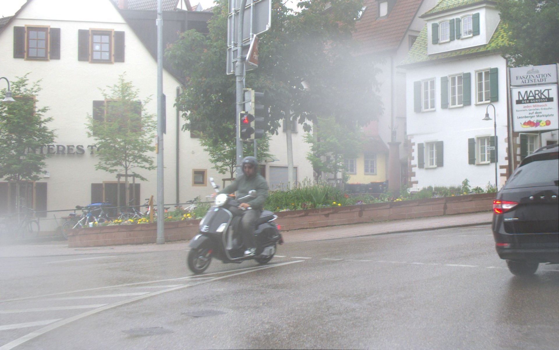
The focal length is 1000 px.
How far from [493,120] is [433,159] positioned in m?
4.54

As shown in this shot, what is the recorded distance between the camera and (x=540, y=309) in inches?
360

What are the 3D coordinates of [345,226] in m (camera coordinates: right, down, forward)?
(1.63, 1.31, 24.00)

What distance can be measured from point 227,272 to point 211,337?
5.78 meters

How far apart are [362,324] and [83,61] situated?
1295 inches

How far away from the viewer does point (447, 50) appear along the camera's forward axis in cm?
5233

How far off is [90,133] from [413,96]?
27.4 m

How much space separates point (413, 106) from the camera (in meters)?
62.0

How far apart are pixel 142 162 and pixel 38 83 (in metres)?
5.13

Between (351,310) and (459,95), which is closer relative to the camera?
(351,310)

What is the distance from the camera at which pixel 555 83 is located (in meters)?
27.7

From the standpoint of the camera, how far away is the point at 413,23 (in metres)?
62.4

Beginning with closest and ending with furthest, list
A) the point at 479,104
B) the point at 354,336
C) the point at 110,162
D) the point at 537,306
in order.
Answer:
the point at 354,336
the point at 537,306
the point at 110,162
the point at 479,104

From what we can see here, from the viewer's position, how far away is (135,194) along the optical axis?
3729cm

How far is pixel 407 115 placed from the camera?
6172cm

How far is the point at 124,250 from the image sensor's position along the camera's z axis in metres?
19.9

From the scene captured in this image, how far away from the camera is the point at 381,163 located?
61.8 meters

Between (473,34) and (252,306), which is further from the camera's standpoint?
(473,34)

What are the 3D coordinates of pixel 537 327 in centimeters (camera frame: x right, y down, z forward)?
(218, 130, 834)

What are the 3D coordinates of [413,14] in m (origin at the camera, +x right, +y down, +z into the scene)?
(8.60, -9.83, 62.96)

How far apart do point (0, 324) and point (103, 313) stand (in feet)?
3.51

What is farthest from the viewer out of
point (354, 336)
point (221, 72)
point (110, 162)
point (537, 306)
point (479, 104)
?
point (479, 104)
